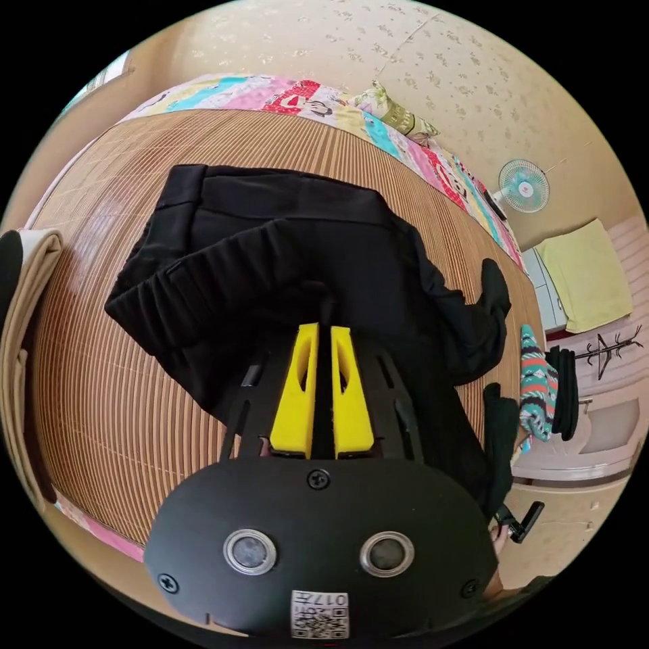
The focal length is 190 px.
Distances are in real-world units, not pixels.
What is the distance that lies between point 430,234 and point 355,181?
23.6cm

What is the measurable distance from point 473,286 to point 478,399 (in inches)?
12.63

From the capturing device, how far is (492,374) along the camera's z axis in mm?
420

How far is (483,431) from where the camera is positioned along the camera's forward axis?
37.4cm

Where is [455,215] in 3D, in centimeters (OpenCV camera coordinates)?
(47.8, -42.7, 53.4)

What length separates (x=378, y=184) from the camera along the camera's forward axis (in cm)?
37.1

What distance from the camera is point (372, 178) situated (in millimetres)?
369

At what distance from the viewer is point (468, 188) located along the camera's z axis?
2.549 ft

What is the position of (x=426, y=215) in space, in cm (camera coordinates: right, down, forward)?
(27.9, -32.5, 43.4)

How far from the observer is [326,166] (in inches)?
12.58

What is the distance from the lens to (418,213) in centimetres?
41.6

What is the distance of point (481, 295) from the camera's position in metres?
0.459

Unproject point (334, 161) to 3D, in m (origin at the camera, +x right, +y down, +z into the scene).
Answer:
(0.017, -0.386, 0.333)

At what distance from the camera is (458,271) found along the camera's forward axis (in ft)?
1.447

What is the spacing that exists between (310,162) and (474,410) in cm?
68.9

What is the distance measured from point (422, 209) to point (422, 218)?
0.164 feet

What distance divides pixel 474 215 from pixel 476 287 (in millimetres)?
540
